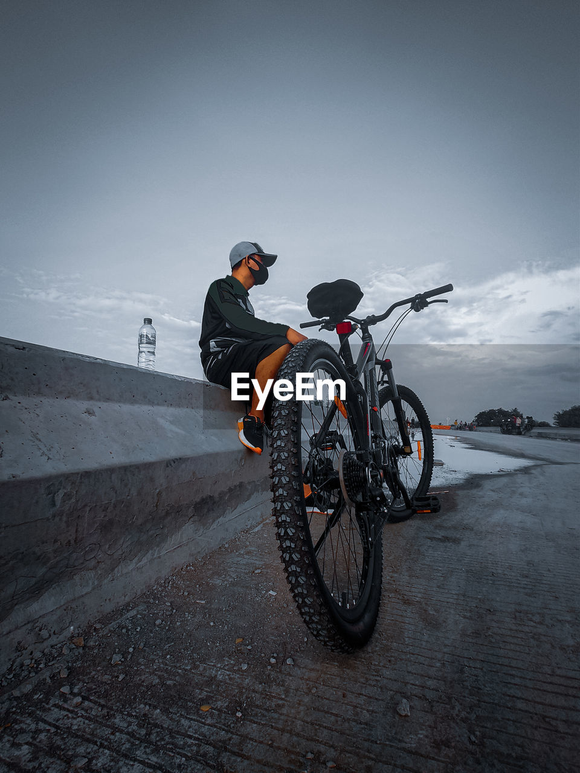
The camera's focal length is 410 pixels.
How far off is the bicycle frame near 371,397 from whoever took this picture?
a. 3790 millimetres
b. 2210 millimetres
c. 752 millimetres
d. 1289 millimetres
d. 1289 millimetres
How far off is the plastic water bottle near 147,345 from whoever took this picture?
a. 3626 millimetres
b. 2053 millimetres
b. 2053 millimetres
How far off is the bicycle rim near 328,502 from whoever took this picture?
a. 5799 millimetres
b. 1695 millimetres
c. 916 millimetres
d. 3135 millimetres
c. 916 millimetres
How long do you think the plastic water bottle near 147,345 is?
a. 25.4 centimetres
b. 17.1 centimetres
a. 25.4 centimetres
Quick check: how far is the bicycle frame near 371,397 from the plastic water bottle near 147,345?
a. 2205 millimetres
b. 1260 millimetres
b. 1260 millimetres
